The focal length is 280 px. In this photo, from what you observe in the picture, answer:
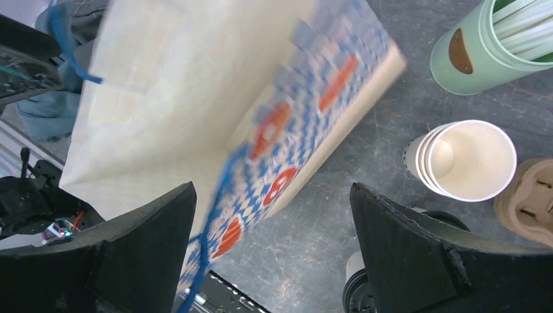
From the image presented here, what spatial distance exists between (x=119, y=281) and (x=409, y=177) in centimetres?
45.2

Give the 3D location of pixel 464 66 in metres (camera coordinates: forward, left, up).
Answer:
(0.352, -0.239, 0.115)

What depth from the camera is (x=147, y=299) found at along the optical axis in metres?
0.093

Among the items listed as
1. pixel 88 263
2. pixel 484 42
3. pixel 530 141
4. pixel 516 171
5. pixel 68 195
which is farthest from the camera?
pixel 68 195

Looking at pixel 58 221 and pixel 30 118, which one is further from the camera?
pixel 58 221

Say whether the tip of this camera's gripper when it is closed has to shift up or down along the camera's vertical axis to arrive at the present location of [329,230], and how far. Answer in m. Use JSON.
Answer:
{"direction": "down", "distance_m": 0.105}

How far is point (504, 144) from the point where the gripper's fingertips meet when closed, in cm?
28.9

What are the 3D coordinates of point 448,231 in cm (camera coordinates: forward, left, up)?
(8.2, -5.1, -2.2)

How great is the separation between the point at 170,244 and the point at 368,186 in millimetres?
397

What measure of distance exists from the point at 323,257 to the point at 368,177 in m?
0.153

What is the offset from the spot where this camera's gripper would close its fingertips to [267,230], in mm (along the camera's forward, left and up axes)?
(338, 12, -110)

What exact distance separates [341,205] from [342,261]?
93 millimetres

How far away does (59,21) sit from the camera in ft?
1.510

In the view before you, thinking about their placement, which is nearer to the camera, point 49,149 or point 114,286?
point 114,286

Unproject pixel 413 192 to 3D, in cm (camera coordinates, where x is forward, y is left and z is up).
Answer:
(44.8, -22.0, -5.6)

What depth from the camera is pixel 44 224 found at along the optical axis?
1.487 feet

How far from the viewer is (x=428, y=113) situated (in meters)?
0.441

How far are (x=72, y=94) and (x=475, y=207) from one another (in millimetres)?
659

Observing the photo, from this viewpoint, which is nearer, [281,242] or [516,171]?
[516,171]

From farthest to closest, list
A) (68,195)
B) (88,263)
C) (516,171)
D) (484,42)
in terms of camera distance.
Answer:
(68,195) → (516,171) → (484,42) → (88,263)

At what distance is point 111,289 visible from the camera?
0.241 feet

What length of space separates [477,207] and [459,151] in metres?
0.124

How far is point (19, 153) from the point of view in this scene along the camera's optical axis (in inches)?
22.07

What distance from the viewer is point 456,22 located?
430mm

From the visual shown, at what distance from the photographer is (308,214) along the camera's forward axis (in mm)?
476

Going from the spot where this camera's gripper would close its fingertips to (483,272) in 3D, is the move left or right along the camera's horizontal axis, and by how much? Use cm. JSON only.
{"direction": "right", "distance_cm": 4.3}

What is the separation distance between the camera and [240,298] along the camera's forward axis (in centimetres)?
49.9
